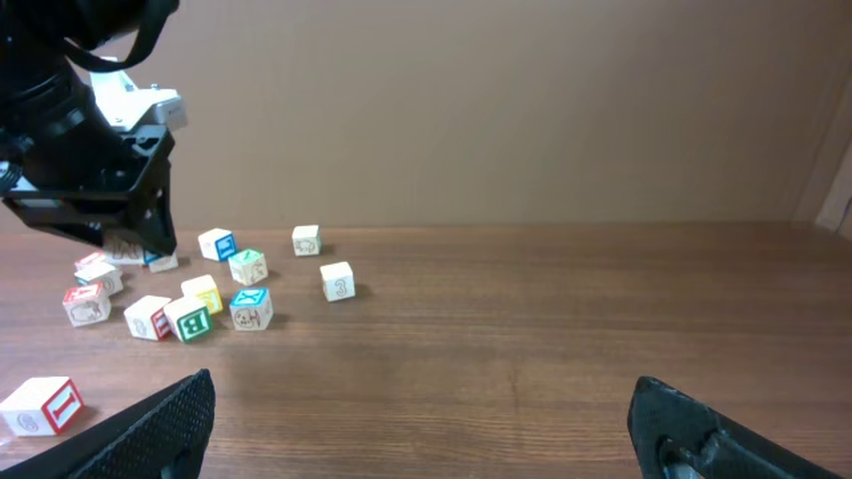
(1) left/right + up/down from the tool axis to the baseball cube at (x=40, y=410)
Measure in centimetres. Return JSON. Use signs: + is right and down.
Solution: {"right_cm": -26.5, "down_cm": 16.1}
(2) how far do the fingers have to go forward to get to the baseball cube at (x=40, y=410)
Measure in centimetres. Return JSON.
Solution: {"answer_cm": 14.7}
